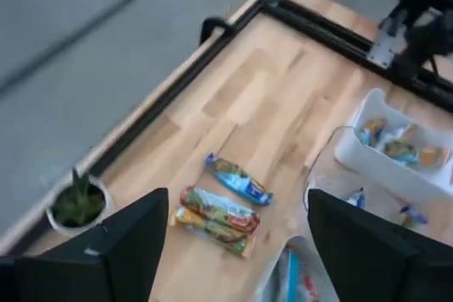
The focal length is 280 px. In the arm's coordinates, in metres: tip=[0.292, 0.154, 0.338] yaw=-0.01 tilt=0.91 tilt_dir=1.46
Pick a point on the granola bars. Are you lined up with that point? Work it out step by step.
Granola bars: pixel (219, 212)
Spot straight below the gripper: (193, 288)
Offset right in the picture ~ 0.035 m
Offset up in the picture ~ 0.103 m
Picture right, in the arm's axes = (cos(yaw), sin(yaw)) = (cos(-0.01), sin(-0.01)) = (1.000, -0.010)
Picture up, in the arm's axes = (-sin(yaw), cos(yaw)) = (0.010, 1.000)
Move = offset right * picture right + offset up * picture up = 0.035 * (1.000, -0.010) + 0.103 * (0.010, 1.000) = (0.036, 0.103) m
Target = tip + move = (0.292, 0.154) + (0.036, 0.103) = (0.328, 0.257) m
Length of the move = sqrt(0.036**2 + 0.103**2) = 0.109 m
Lined up (within 0.02 m)? 0.109 >= 0.02, so no
